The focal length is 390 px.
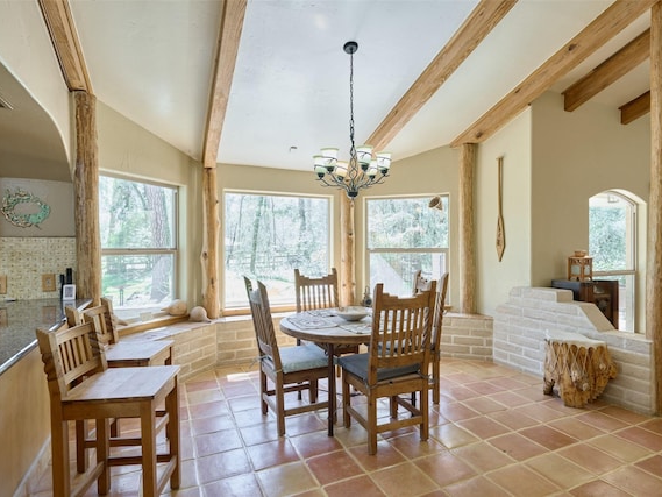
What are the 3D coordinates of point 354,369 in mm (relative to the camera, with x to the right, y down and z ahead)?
(162, 827, 2634)

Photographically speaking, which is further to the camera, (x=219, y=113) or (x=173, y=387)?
(x=219, y=113)

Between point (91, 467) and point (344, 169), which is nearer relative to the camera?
point (91, 467)

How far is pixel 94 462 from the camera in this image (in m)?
2.41

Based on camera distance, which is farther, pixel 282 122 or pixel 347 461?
pixel 282 122

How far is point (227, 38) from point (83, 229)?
193 cm

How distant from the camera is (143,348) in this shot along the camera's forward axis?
2509 millimetres

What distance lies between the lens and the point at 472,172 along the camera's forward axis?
15.3 feet

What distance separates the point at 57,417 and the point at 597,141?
5325 millimetres

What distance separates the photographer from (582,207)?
418 cm

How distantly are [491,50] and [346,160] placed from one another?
6.92 ft

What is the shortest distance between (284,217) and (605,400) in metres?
3.80

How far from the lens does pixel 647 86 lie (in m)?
4.11

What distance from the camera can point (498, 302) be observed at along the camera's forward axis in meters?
4.39

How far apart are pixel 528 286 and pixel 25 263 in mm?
4572

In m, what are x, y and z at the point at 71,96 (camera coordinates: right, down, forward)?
(-2.02, -1.19, 3.10)

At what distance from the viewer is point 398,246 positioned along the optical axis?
5026mm

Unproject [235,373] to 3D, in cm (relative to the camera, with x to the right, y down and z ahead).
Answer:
(-98, 129, 404)

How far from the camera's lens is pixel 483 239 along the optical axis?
4595mm

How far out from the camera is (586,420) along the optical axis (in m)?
2.82

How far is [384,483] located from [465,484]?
45cm

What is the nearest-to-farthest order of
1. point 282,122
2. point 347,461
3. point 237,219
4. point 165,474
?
point 165,474, point 347,461, point 282,122, point 237,219

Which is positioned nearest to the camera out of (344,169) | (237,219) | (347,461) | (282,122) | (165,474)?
(165,474)
